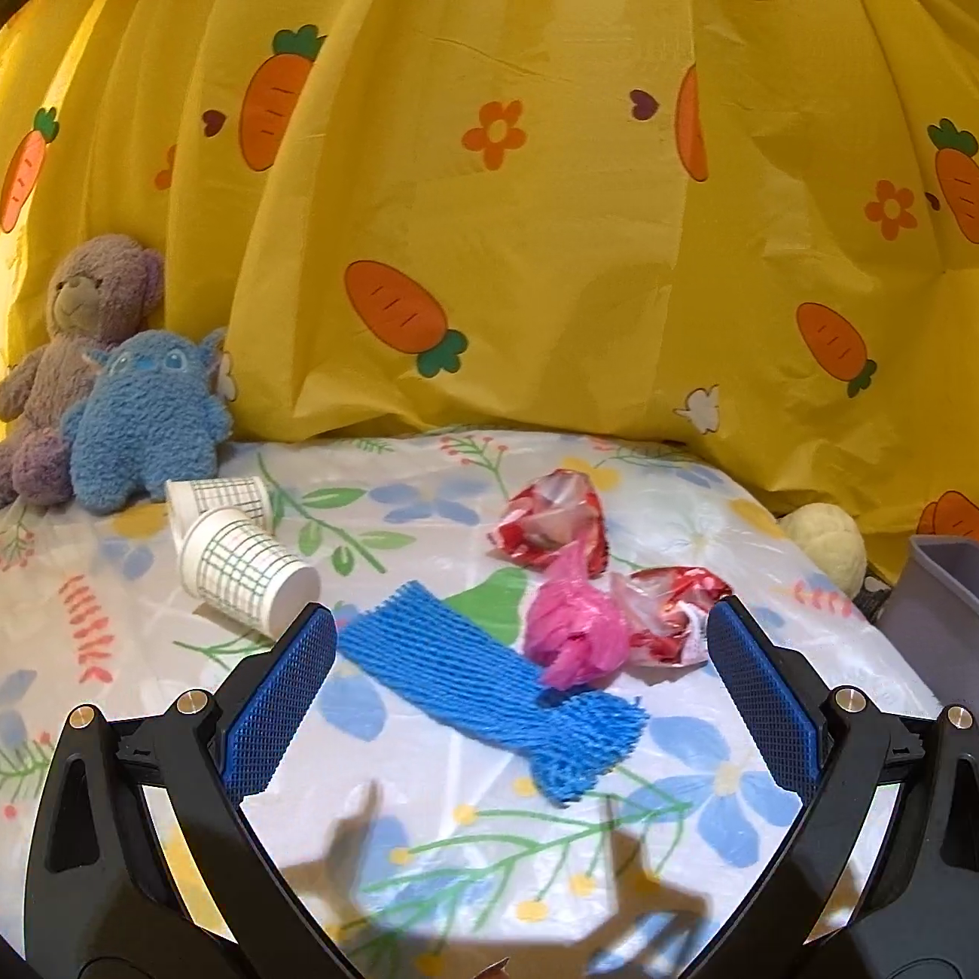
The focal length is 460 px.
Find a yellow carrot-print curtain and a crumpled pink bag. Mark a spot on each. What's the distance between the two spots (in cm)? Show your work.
Yellow carrot-print curtain: at (603, 227), depth ≈ 37.5 cm
Crumpled pink bag: at (577, 629), depth ≈ 22.7 cm
Offset across the image ≈ 31.5 cm
Depth offset = 37.5 − 22.7 = 14.8 cm
Total distance = √(offset across the image² + depth offset²) = √(31.5² + 14.8²) = 34.8 cm
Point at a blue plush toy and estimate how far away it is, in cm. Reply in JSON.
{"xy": [144, 422], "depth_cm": 32.0}
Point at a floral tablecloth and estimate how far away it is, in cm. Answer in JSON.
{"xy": [452, 769], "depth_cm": 18.5}
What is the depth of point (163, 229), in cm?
38.0
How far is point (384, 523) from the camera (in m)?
0.369
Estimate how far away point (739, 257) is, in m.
0.451
